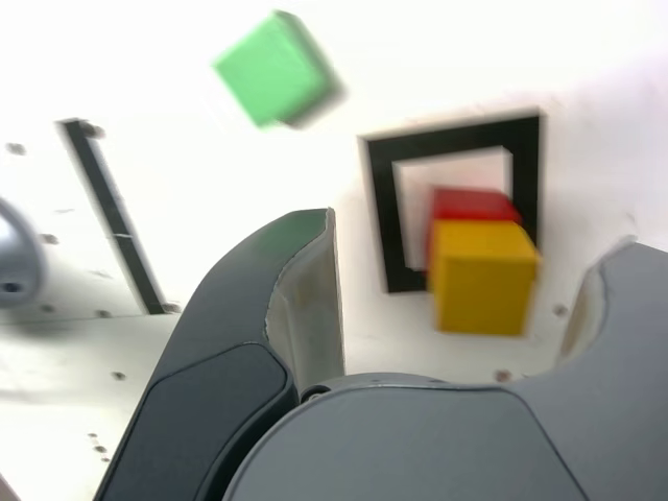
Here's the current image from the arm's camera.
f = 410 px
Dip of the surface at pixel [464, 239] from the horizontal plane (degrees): 86
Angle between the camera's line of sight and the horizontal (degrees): 62
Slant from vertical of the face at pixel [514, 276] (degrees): 87
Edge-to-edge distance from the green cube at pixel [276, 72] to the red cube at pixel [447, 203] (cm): 8
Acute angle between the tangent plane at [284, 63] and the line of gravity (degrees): 89
